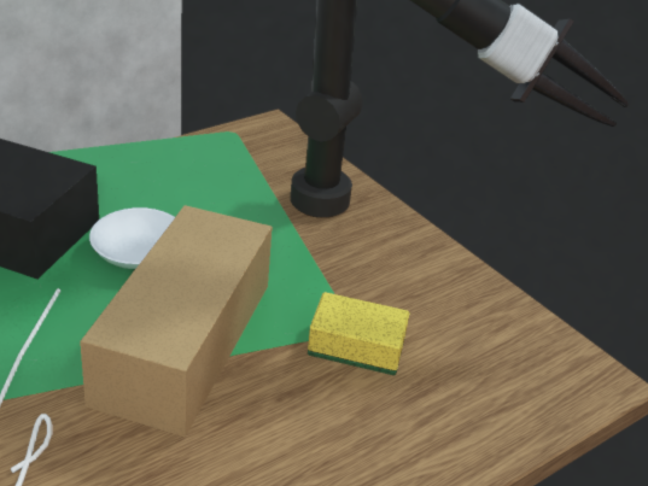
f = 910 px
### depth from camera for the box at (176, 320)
32.3 inches

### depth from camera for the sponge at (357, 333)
35.3 inches

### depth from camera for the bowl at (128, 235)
41.2 inches

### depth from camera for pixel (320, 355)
36.1 inches

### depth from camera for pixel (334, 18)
38.7 inches

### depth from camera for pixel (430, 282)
40.8 inches

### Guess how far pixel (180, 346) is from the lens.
31.3 inches

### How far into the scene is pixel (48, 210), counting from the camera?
37.6 inches

